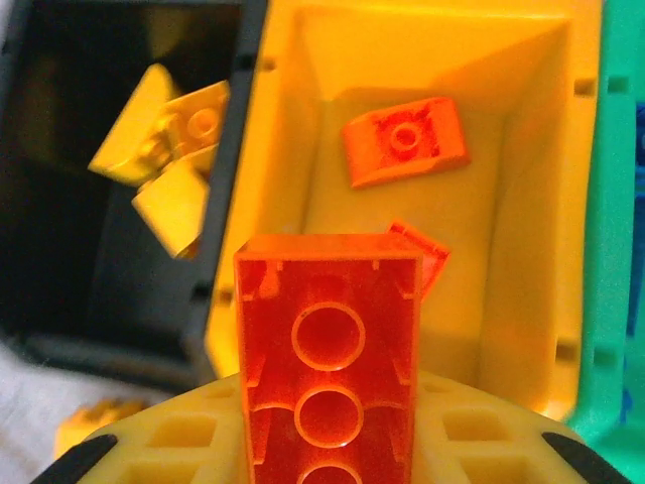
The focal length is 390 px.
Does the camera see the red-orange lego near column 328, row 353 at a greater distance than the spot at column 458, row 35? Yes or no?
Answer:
No
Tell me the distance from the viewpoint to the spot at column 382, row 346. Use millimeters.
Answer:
70
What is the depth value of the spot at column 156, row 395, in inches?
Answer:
8.7
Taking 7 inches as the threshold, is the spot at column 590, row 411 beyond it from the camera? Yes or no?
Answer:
No
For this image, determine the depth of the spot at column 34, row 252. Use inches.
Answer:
7.6
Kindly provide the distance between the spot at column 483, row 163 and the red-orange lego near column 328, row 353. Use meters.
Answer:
0.172
